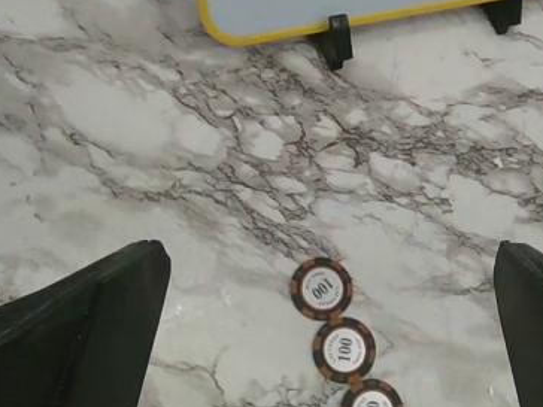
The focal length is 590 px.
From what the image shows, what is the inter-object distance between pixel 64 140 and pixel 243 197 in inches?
4.54

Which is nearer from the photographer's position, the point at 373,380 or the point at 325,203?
the point at 373,380

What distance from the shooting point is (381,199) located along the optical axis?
39.6 centimetres

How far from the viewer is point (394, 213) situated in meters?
0.394

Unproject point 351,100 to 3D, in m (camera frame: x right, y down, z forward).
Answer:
(0.058, -0.074, 0.416)

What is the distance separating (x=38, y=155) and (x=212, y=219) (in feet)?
0.367

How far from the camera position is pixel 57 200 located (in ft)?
1.216

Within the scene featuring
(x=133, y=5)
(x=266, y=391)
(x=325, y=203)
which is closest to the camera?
(x=266, y=391)

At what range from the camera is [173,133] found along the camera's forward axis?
39.2 centimetres

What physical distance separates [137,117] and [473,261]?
0.244m

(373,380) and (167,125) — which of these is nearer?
(373,380)

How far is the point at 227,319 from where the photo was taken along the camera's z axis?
361 mm

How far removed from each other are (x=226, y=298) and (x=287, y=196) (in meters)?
0.077

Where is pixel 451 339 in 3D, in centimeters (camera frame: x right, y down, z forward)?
(11.7, 8.9, 37.3)

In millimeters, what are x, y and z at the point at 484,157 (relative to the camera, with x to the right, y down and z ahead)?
(157, -34, 416)

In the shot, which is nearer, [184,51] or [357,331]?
[357,331]

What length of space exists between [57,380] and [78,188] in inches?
11.32

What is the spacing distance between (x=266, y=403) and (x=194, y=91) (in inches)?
8.09

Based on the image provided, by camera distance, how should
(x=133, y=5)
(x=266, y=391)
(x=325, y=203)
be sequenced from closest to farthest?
(x=266, y=391) → (x=325, y=203) → (x=133, y=5)

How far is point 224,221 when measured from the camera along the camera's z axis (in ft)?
1.243

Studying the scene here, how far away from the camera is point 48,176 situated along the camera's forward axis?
374mm

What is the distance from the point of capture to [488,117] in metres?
0.427

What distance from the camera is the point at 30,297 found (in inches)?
4.35
